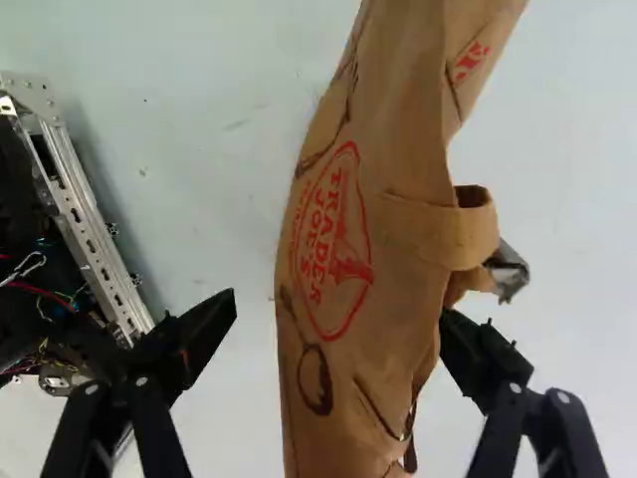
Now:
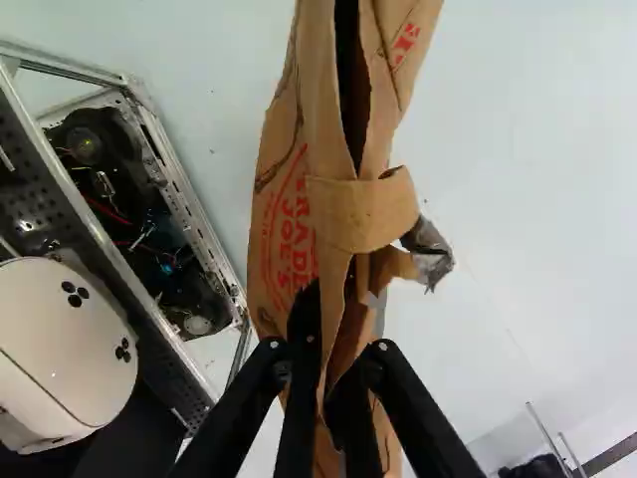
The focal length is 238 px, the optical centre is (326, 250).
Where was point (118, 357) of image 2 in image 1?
out of view
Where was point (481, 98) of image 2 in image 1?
[521, 151]
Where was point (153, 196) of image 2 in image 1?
[42, 225]
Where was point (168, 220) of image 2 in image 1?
[66, 253]
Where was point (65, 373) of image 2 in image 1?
out of view
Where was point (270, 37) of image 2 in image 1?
[215, 35]
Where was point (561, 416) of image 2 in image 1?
out of view
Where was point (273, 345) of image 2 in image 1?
moved
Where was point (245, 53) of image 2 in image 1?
[183, 54]
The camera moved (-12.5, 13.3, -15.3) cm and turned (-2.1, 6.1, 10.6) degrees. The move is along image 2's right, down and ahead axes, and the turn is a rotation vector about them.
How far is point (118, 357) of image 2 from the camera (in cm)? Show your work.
Same point in image 1: out of view, so can't triangulate
Depth ≈ 22.2 cm
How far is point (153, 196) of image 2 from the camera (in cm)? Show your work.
Same point in image 1: (42, 225)
Lens distortion: too large to triangulate
Depth ≈ 43.9 cm
